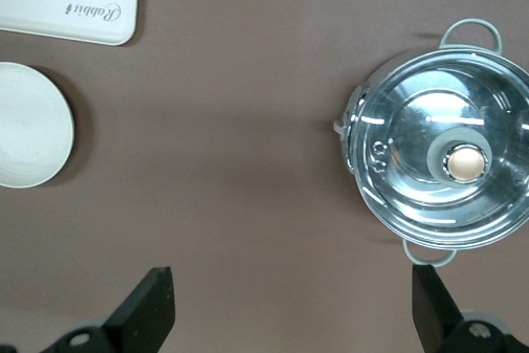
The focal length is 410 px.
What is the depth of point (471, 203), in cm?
53.6
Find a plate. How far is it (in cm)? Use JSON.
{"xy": [27, 118], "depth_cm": 64.1}
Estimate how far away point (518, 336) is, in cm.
63.6
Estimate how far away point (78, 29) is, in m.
0.617
